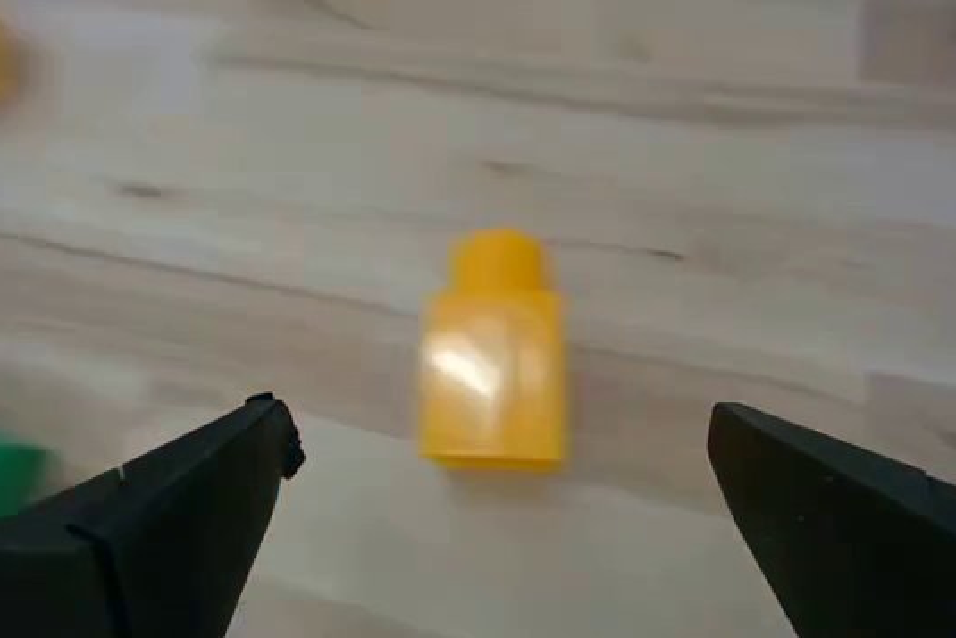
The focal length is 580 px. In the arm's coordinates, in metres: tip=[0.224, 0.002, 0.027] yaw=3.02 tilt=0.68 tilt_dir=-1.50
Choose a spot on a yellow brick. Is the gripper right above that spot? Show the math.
Yellow brick: at (494, 358)
Spot straight below the gripper: (507, 434)
Error right in the picture ≈ -0.003 m
Error up in the picture ≈ 0.017 m
Picture right, in the arm's axes = (cos(yaw), sin(yaw)) = (cos(3.02), sin(3.02)) = (-0.993, 0.121)
Picture up, in the arm's axes = (-sin(yaw), cos(yaw)) = (-0.121, -0.993)
Move = error right · picture right + error up · picture up = -0.003 · (-0.993, 0.121) + 0.017 · (-0.121, -0.993) = (0.001, -0.017) m
New position = tip + move = (0.224, 0.002) + (0.001, -0.017) = (0.225, -0.015) m
Length of the move = √(0.001² + (-0.017)²) = 0.017 m
Lined up (within 0.02 m)? 0.017 < 0.02, so yes
